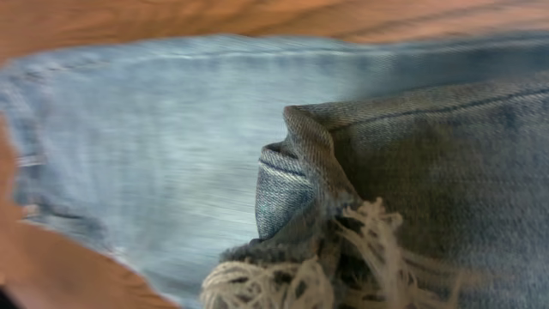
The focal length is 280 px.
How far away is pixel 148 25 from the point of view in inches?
9.80

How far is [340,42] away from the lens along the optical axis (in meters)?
0.166

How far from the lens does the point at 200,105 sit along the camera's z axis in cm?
22.6

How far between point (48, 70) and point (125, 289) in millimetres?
277

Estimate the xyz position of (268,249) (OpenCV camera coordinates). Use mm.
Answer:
(-1, 28, 82)

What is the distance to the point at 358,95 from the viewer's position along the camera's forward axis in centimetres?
16.5

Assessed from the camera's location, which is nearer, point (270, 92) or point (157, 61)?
point (270, 92)

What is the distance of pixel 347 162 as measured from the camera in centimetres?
15.9

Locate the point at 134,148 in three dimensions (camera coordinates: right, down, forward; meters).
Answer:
(-0.136, -0.005, 0.274)

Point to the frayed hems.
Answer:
(360,249)

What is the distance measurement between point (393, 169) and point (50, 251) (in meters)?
0.528

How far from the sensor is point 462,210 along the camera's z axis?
0.143 meters

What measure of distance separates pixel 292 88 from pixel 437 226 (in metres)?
0.118

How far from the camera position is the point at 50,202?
1.156 ft

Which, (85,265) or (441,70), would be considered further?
(85,265)

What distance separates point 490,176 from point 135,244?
0.991 feet

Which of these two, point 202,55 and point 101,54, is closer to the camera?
point 202,55

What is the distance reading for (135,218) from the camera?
0.284 meters
